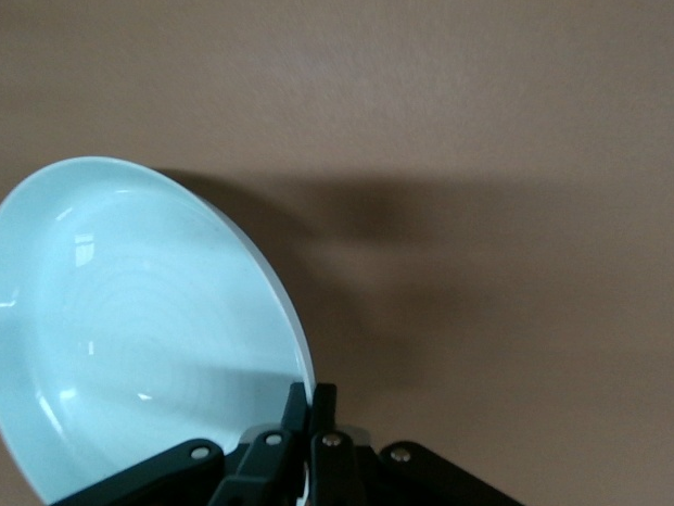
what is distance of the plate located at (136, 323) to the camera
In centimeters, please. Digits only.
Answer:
19
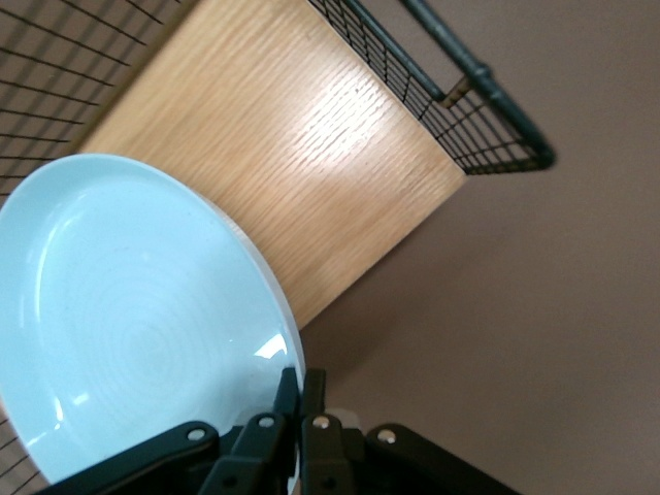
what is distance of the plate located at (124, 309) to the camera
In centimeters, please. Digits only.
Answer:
19
